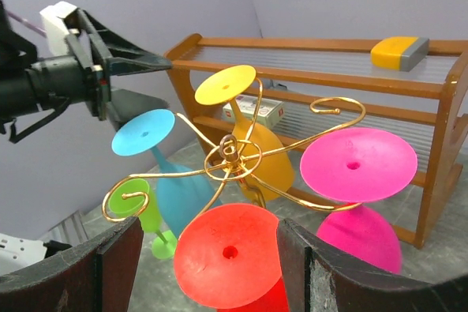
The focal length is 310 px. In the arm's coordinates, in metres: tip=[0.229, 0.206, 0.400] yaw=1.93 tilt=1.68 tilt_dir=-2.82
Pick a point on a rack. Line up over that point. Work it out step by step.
Rack: pixel (439, 80)
Going straight down, the gripper lands at: (246, 277)
Error right in the picture: about 0.211 m
Error up in the picture: about 0.215 m
Picture right, in the arm's axes = (cos(yaw), sin(yaw)) = (cos(1.93), sin(1.93)) = (-0.352, 0.936)
Picture up, in the arm's axes = (-sin(yaw), cos(yaw)) = (-0.936, -0.352)
Move = error right * picture right + error up * picture up = 0.211 * (-0.352, 0.936) + 0.215 * (-0.936, -0.352) = (-0.276, 0.122) m
Goal = tip + move = (0.229, 0.206) + (-0.276, 0.122) = (-0.047, 0.328) m
Length of the move = sqrt((-0.276)^2 + 0.122^2) = 0.302 m
Already lined up (within 0.02 m)? 0.302 >= 0.02, so no
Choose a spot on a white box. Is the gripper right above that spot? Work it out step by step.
White box: pixel (271, 114)
Going straight down, the gripper lands at: (246, 277)
Error right in the picture: about 0.030 m
Error up in the picture: about 0.400 m
Picture right, in the arm's axes = (cos(yaw), sin(yaw)) = (cos(1.93), sin(1.93)) = (-0.352, 0.936)
Picture up, in the arm's axes = (-sin(yaw), cos(yaw)) = (-0.936, -0.352)
Move = error right * picture right + error up * picture up = 0.030 * (-0.352, 0.936) + 0.400 * (-0.936, -0.352) = (-0.385, -0.113) m
Goal = tip + move = (0.229, 0.206) + (-0.385, -0.113) = (-0.156, 0.093) m
Length of the move = sqrt((-0.385)^2 + (-0.113)^2) = 0.401 m
Lined up (within 0.02 m)? 0.401 >= 0.02, so no
